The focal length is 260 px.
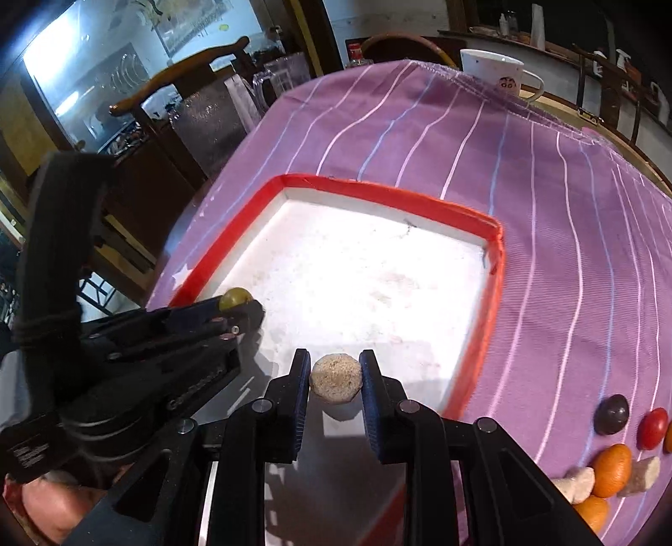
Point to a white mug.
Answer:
(491, 73)

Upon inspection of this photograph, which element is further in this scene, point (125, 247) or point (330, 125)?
point (125, 247)

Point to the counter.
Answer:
(566,234)

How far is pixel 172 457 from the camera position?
0.049 metres

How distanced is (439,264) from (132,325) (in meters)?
0.206

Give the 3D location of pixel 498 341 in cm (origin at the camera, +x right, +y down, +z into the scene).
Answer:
(9.9, 3.1, 12.9)

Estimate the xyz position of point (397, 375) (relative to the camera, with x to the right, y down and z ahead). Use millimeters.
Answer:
(37, 49, 139)

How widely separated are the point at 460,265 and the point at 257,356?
15.3 centimetres

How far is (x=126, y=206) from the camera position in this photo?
0.772m

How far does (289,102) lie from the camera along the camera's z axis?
0.907 ft

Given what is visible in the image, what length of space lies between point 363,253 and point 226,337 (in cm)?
11.7

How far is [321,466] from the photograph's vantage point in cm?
12.1

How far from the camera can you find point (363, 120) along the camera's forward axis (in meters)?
0.261

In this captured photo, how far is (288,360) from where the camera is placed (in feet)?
0.526

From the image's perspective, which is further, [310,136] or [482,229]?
[310,136]

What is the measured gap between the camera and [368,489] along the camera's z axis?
10.9 centimetres

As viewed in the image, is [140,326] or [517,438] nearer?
[517,438]

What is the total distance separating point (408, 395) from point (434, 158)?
20.9cm

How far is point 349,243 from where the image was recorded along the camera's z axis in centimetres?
19.6
